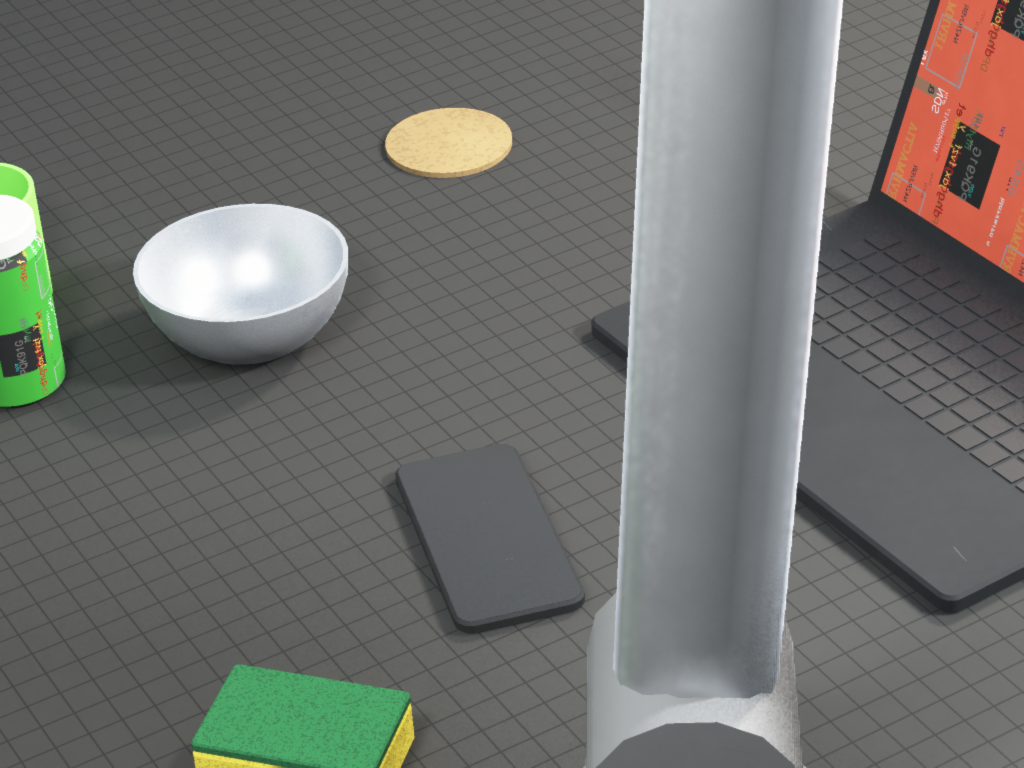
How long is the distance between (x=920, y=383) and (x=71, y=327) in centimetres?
53.1

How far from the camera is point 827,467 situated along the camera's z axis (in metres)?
1.552

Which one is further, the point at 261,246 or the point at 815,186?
the point at 261,246

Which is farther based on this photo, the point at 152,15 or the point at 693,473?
the point at 152,15

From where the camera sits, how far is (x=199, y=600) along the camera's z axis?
59.24 inches

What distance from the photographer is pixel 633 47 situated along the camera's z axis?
1.986m

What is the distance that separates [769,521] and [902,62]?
851 millimetres

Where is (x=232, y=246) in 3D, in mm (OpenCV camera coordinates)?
(-177, -87, 1738)

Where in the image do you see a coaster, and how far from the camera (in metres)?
(448, 142), 1.882 metres

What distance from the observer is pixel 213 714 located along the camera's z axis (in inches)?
54.41

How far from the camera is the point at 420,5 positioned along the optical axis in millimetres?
2056

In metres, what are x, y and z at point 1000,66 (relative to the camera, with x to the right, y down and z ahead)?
(0.299, -0.194, 1.681)

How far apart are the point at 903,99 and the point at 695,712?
25.90 inches

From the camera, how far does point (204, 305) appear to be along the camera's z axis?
1.726 meters

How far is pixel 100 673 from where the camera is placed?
146.0cm

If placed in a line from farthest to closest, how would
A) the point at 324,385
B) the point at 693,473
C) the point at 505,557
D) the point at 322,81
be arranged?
the point at 322,81
the point at 324,385
the point at 505,557
the point at 693,473

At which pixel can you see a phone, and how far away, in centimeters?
[488, 539], 152.2 centimeters

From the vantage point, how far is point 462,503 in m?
1.549
